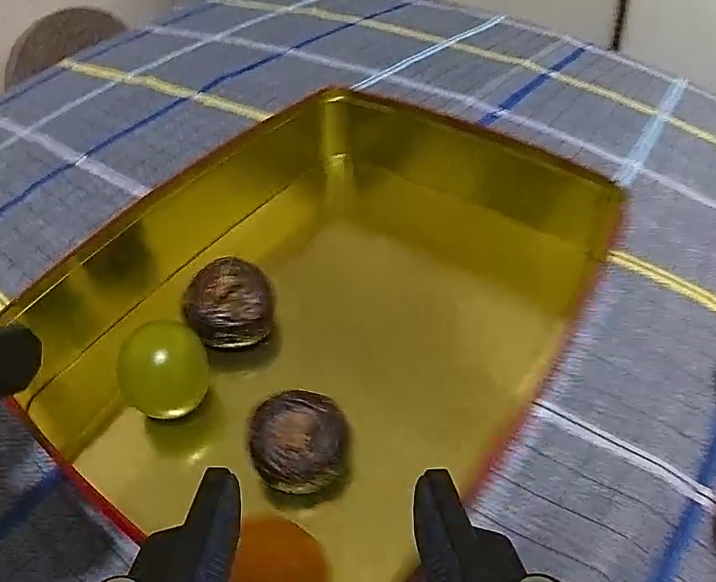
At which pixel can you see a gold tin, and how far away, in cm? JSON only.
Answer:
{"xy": [420, 128], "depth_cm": 29.0}

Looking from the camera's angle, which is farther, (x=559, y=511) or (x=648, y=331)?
(x=648, y=331)

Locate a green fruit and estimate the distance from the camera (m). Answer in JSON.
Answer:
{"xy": [162, 369], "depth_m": 0.189}

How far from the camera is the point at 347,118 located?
1.019 ft

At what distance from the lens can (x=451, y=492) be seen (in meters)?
0.10

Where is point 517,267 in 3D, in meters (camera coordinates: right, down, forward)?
(0.078, -0.012, 0.267)

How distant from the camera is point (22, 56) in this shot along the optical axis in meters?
1.31

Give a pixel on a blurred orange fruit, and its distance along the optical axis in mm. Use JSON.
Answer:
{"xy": [278, 574], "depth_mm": 166}

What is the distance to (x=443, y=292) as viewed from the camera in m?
0.26

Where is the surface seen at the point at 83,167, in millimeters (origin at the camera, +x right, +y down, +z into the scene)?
(-188, -89, 349)

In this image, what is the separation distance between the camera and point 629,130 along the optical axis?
379 millimetres

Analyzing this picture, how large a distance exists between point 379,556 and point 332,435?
0.04 m

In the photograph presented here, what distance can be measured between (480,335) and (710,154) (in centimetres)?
28.5

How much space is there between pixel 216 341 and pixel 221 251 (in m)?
0.07

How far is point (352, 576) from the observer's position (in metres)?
0.17

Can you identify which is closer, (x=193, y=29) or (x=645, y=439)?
(x=645, y=439)

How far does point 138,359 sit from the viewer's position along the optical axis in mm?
189

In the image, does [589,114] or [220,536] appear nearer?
[220,536]

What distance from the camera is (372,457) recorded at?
0.20 metres

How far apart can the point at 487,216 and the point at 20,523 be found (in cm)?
26.5
